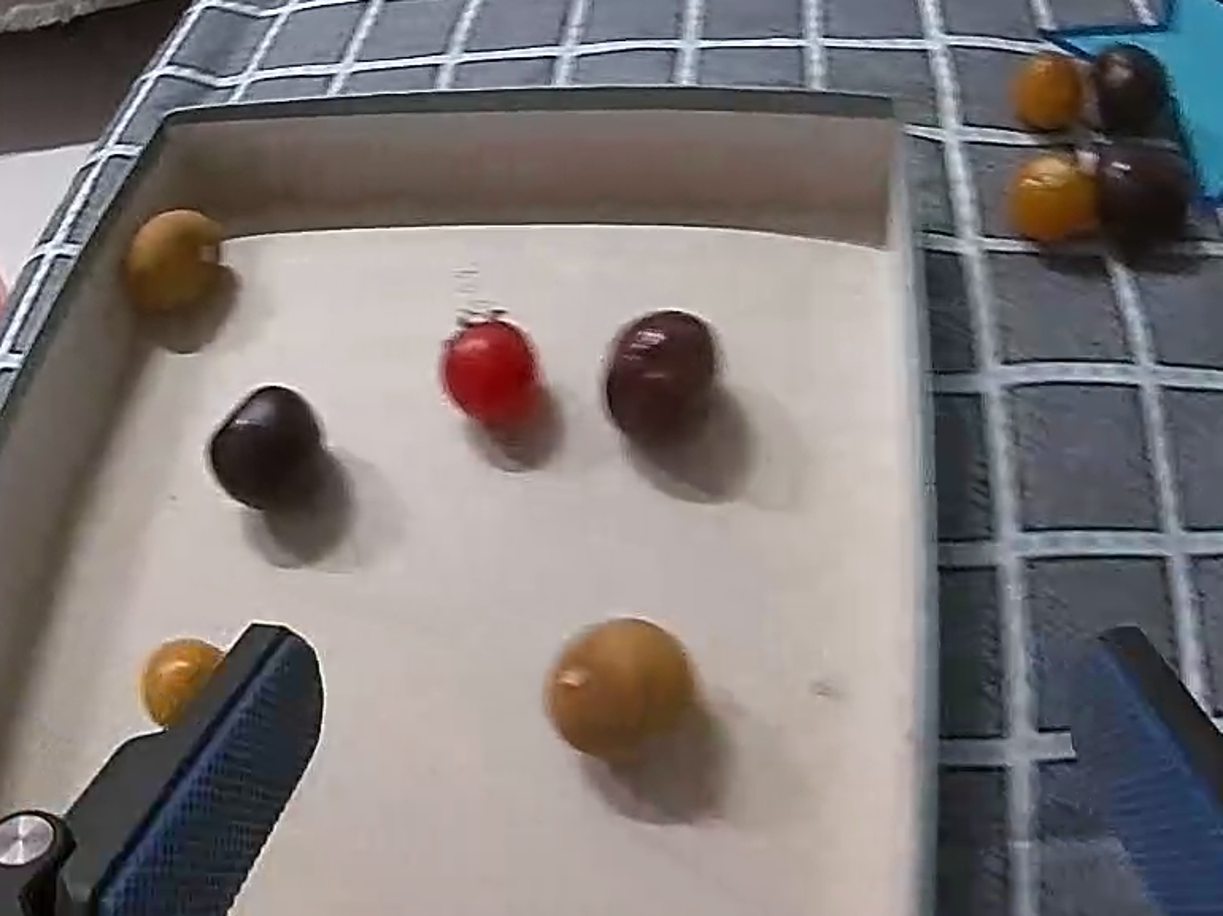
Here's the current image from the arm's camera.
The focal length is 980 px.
Input: Where along the depth axis is the dark plum-coloured fruit near (264, 448), counting from the camera? (Unit: mm) Leave out the unit.
Output: 197
Input: How wide is the red tomato near (493, 375) where the fingers would close on it? (Unit: mm) Leave out the unit.
Output: 23
